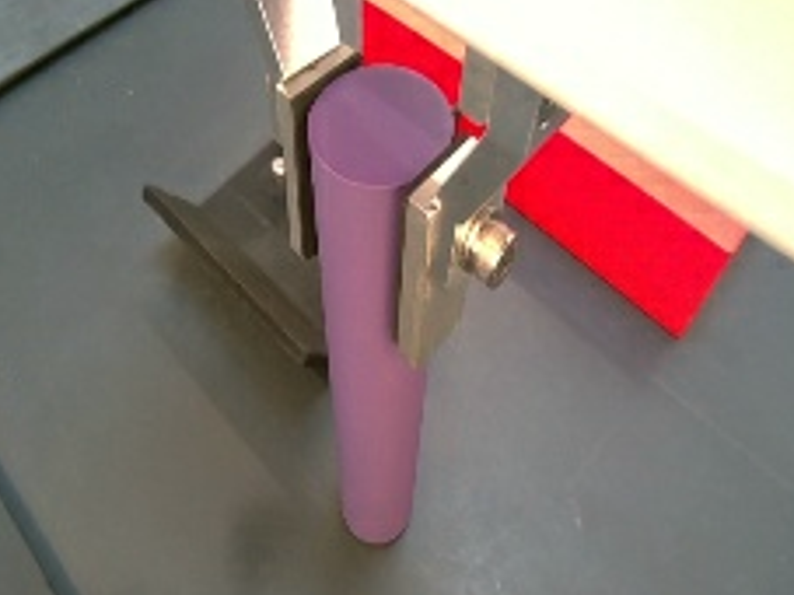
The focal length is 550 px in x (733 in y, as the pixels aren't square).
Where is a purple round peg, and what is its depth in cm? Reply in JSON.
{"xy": [372, 131], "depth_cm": 12.2}
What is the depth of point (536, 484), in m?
0.25
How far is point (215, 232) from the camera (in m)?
0.29
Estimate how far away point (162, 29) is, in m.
0.40
